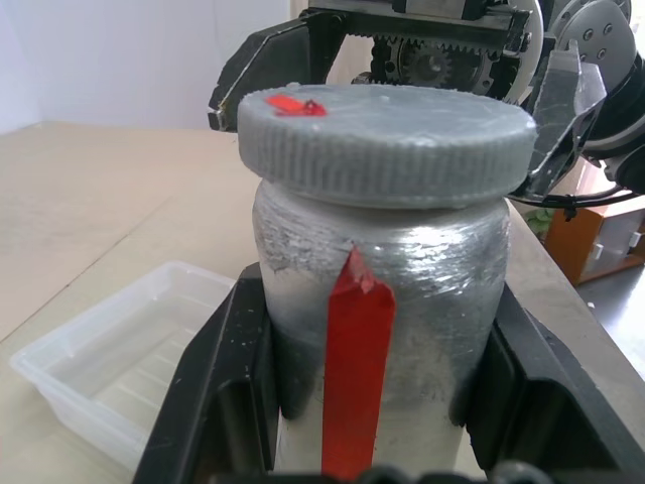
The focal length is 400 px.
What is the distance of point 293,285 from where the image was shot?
62 mm

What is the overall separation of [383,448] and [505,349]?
2.8 centimetres

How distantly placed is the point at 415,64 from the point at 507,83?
0.095 feet

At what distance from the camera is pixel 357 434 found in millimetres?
68

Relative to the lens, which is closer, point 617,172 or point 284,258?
point 284,258

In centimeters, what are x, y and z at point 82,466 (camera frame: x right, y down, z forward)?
(-11.7, 10.9, 19.2)

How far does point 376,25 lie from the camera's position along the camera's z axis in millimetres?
125

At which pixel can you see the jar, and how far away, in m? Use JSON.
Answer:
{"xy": [403, 271], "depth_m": 0.057}

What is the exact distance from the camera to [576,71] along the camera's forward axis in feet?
0.328

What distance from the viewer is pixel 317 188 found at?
54 millimetres

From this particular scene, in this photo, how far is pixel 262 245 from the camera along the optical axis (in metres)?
0.066

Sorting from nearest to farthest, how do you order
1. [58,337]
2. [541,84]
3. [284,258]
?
[284,258] → [541,84] → [58,337]

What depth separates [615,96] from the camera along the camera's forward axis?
8.98 inches

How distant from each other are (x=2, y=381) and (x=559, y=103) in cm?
30.5

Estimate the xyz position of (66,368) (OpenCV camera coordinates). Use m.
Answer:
(-0.154, 0.075, 0.236)

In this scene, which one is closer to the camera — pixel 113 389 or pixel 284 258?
pixel 284 258

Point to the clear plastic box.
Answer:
(110, 373)

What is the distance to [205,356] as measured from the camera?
0.064 meters

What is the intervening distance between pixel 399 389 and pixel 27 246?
435mm
